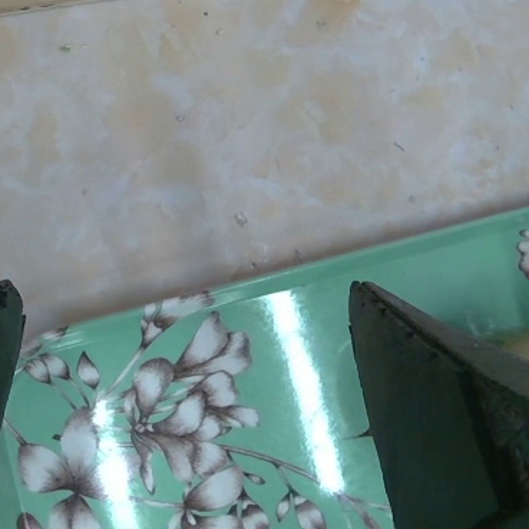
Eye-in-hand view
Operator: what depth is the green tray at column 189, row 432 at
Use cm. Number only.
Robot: 27.8
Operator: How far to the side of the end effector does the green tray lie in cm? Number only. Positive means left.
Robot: -0.3
